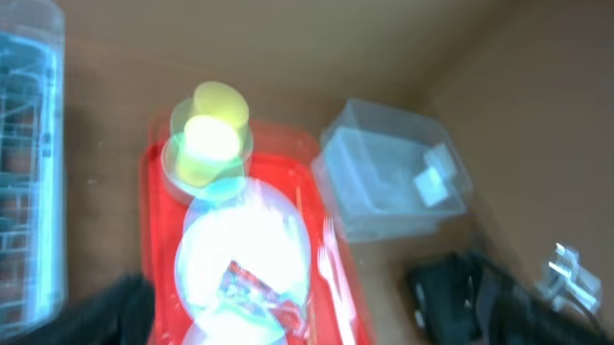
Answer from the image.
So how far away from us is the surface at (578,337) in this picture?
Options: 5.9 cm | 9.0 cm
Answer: 5.9 cm
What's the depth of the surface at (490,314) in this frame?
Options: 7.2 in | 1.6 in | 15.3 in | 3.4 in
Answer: 3.4 in
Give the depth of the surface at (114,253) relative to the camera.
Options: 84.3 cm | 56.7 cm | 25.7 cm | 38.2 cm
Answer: 38.2 cm
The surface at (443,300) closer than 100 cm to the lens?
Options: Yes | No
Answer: Yes
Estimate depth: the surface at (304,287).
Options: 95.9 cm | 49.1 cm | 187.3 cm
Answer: 49.1 cm
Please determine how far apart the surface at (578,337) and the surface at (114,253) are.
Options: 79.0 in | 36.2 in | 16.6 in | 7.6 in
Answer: 16.6 in
